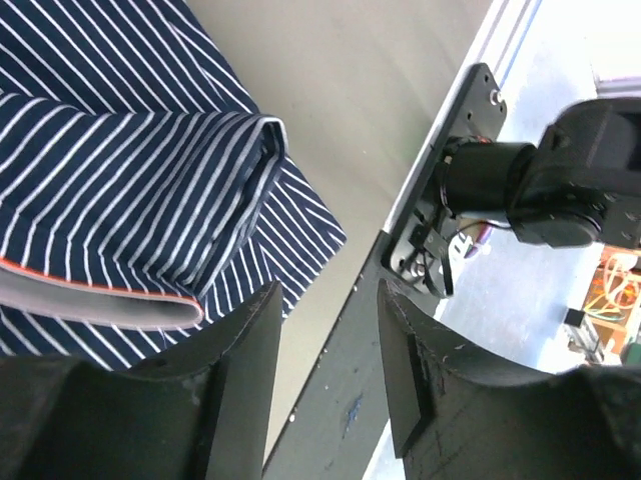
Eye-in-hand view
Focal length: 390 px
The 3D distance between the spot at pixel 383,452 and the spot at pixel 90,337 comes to 29 centimetres.
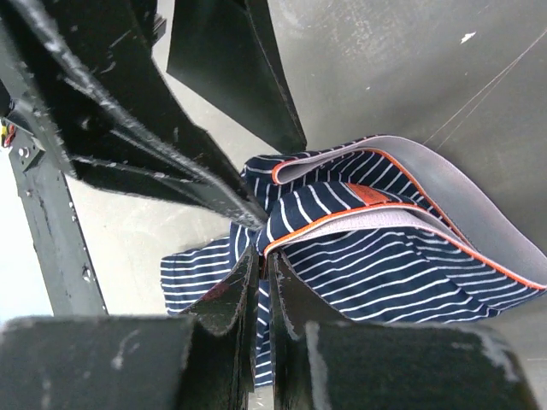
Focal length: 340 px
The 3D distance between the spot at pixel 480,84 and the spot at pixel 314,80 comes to 9 centimetres.
